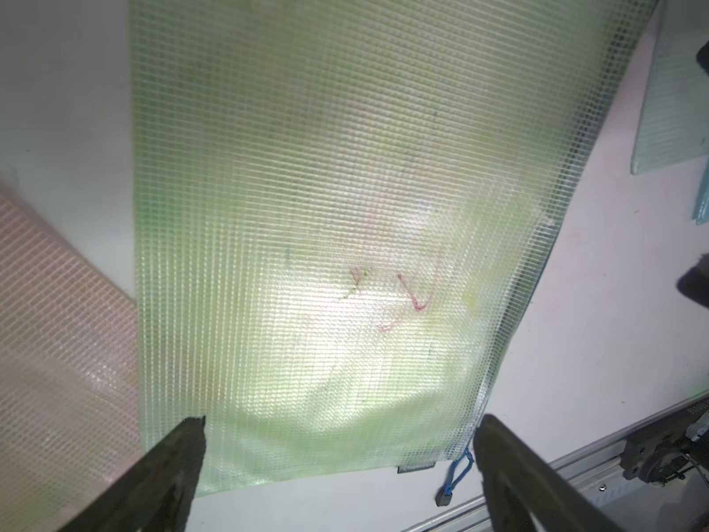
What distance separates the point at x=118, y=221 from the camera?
about 133 mm

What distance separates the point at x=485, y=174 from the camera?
about 172 mm

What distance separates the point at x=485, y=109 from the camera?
about 157 mm

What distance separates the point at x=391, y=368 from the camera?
about 209 mm

